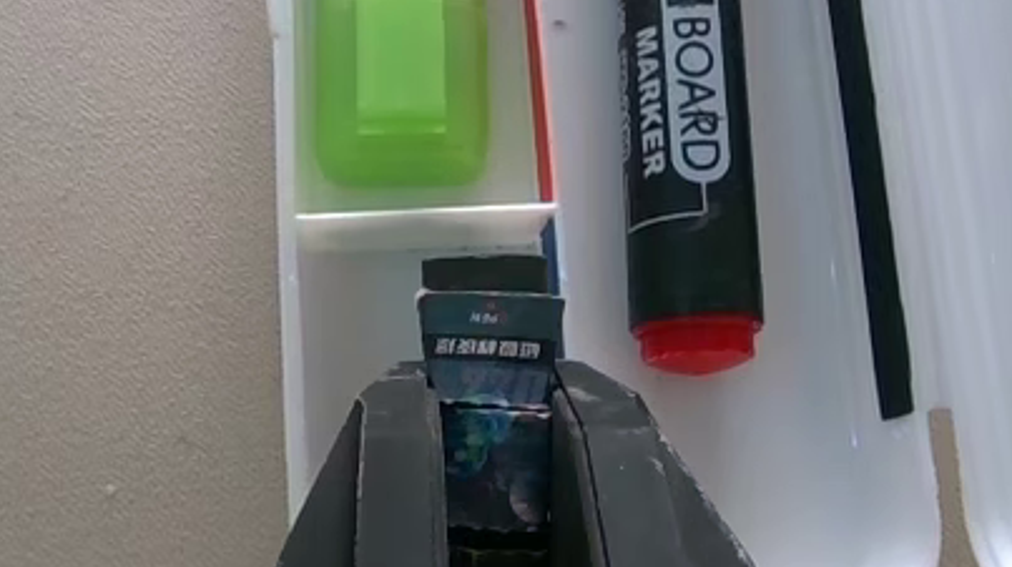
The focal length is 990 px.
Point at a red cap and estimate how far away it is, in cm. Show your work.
Pixel: (686, 342)
Edges: (642, 350), (755, 340)
Apparent size = √((755 - 642)² + (350 - 340)²) = 113 px
Real size ≈ 1.5 cm
Distance = focal length · real size / apparent size = 990 · 1.5 / 113 = 13.1 cm
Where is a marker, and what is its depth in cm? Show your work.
Pixel: (681, 46)
Edges: (622, 58), (742, 52)
Apparent size = √((742 - 622)² + (58 - 52)²) = 120 px
Real size ≈ 1.7 cm
Distance = focal length · real size / apparent size = 990 · 1.7 / 120 = 14.0 cm
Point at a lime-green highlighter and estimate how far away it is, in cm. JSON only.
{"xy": [403, 13], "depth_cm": 14.4}
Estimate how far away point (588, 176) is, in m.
0.15
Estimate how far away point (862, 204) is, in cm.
14.6
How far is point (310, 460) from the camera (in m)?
0.14
